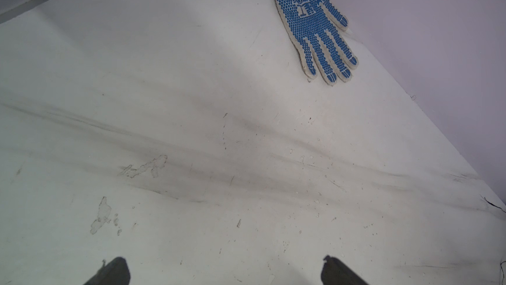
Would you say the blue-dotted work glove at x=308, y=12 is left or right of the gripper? Right.
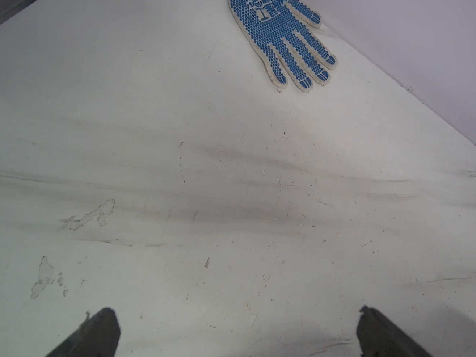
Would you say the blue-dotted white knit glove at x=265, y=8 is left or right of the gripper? Right.
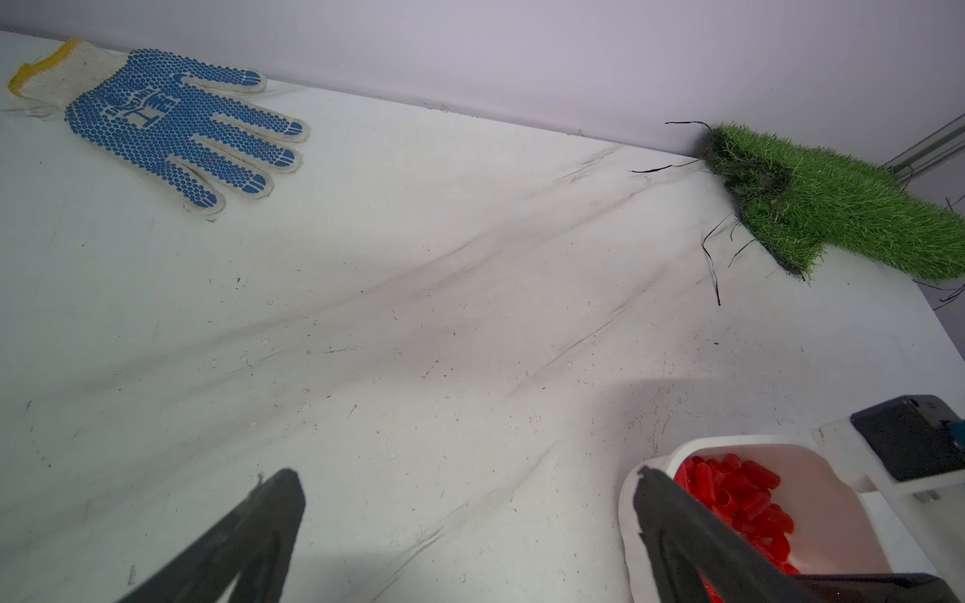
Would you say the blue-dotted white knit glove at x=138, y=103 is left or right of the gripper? Left.
